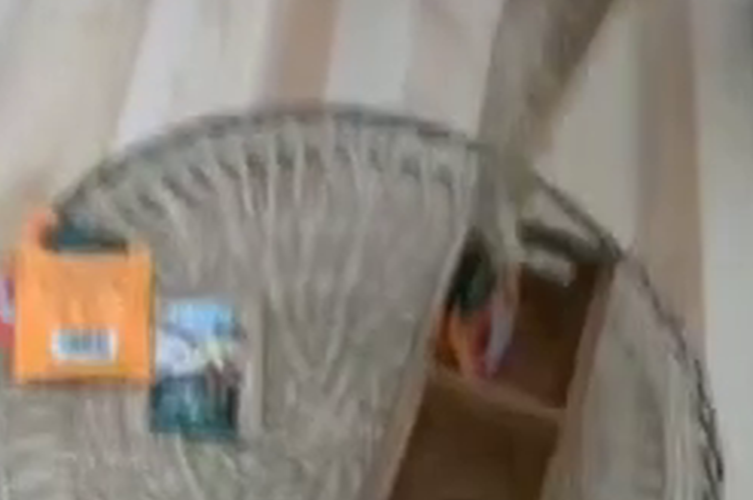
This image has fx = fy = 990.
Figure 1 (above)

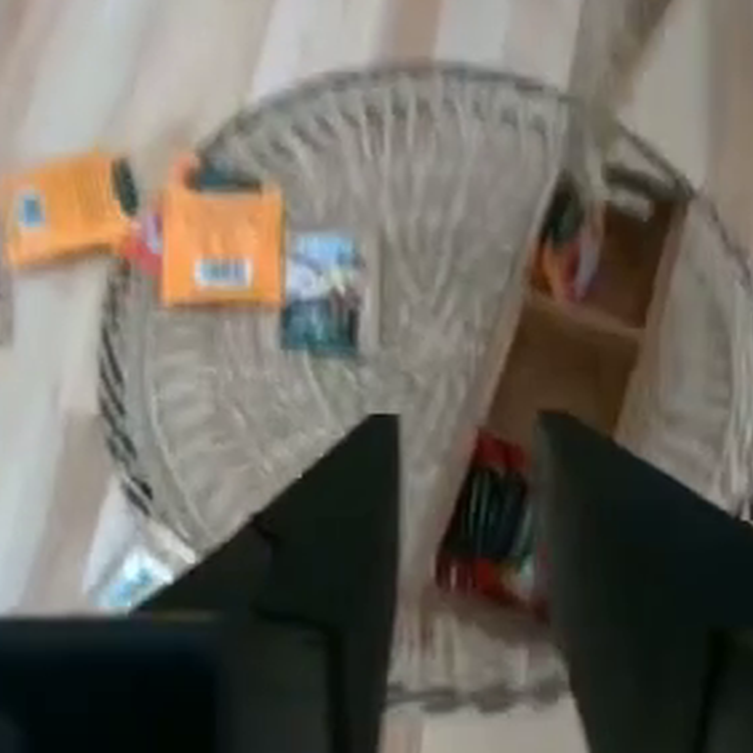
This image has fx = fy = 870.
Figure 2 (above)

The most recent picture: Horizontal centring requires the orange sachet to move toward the right.
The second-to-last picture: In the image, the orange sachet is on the left.
